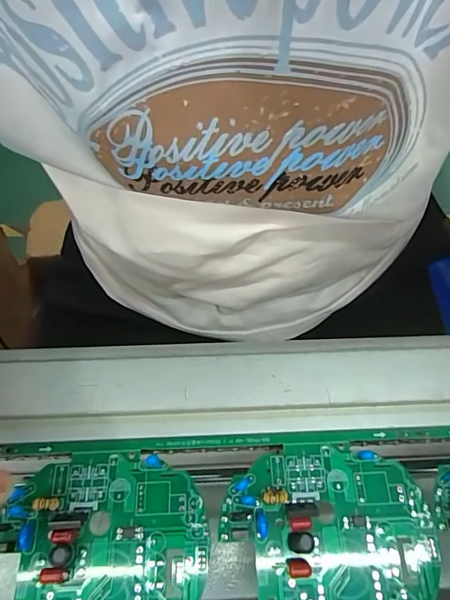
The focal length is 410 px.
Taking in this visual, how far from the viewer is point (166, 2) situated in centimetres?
16.6

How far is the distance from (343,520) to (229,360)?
0.094 meters

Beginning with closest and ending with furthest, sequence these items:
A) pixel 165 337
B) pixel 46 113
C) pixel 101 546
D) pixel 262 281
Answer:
pixel 101 546 → pixel 46 113 → pixel 262 281 → pixel 165 337

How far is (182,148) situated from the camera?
0.207 m

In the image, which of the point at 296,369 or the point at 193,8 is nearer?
the point at 193,8

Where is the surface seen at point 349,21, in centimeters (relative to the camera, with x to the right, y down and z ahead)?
(4.6, -10.3, 15.6)

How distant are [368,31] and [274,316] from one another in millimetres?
227

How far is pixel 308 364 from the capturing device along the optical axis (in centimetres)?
21.5

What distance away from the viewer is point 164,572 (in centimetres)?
18.1

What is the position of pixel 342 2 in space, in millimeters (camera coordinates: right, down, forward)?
(42, -107, 152)

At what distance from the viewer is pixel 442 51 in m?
0.184

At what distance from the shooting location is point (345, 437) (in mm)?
209

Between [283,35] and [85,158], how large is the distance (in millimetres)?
133

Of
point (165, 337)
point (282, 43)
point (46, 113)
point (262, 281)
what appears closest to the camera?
point (282, 43)

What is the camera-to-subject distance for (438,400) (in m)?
0.209

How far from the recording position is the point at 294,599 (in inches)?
6.91

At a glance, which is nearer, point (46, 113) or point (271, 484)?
point (271, 484)

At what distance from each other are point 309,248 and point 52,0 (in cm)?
19.4

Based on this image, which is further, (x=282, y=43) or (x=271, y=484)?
(x=271, y=484)

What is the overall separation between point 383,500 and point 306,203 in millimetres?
158

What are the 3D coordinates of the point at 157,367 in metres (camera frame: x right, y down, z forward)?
(-0.035, 0.036, 0.217)

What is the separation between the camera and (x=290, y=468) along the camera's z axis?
20.2 centimetres

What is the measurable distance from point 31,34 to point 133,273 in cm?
22.0
